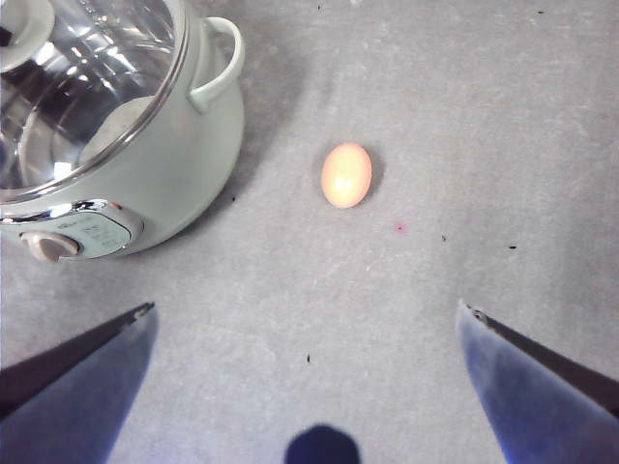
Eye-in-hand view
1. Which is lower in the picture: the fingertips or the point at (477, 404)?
the point at (477, 404)
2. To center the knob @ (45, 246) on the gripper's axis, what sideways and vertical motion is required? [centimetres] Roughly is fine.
left 20 / down 5
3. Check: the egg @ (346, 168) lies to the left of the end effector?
no
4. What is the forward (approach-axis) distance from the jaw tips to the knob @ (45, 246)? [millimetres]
180
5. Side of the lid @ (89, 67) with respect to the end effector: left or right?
left
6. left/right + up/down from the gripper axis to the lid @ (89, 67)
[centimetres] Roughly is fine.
left 21 / up 7
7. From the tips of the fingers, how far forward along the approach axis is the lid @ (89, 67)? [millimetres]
324
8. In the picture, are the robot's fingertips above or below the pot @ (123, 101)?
below
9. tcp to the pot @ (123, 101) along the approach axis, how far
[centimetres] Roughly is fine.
35
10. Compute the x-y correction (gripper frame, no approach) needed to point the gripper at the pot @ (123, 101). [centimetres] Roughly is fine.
left 20 / up 3
